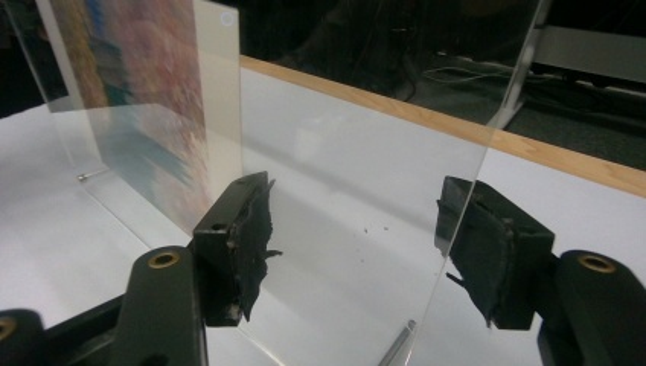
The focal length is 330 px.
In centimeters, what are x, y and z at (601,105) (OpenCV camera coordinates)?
(129.9, -35.7, 153.3)

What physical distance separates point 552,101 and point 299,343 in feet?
6.213

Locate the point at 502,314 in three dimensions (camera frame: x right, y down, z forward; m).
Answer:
(0.042, 0.031, 0.078)

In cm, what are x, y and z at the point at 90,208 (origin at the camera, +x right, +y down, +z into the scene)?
(-21.0, 2.3, 29.8)

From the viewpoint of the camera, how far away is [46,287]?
0.777 ft

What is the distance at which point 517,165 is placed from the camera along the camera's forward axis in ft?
1.035

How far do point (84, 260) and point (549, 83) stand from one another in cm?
206.4

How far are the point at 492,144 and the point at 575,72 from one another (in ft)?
5.647

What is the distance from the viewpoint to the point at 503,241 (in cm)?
7.4

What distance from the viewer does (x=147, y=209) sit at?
29.5 centimetres

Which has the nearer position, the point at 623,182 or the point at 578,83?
the point at 623,182

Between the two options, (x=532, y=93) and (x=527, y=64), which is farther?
(x=532, y=93)

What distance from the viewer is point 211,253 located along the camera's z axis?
7.5 centimetres

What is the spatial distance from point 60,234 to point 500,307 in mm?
329

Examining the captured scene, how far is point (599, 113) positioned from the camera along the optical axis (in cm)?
151.9

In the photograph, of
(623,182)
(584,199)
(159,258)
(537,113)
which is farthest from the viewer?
(537,113)

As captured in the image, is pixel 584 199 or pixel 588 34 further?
pixel 588 34

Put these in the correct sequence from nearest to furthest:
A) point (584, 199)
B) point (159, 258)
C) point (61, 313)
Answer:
1. point (159, 258)
2. point (61, 313)
3. point (584, 199)

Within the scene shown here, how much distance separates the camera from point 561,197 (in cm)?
28.2

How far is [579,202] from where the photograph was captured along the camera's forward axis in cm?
27.7

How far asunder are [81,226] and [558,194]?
0.411 m

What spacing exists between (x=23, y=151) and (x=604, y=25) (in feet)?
6.239

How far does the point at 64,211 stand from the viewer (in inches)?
11.69
